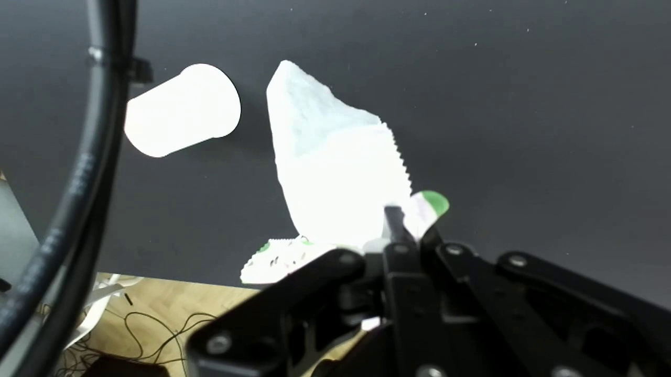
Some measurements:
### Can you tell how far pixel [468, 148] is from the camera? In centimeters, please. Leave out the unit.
42.0

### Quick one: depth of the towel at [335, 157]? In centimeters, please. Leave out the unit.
18.2

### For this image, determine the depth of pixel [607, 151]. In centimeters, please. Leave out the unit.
38.5

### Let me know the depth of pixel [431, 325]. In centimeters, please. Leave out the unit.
8.5

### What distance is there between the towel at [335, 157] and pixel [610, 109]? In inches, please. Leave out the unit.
12.8

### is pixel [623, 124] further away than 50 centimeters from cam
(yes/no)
no

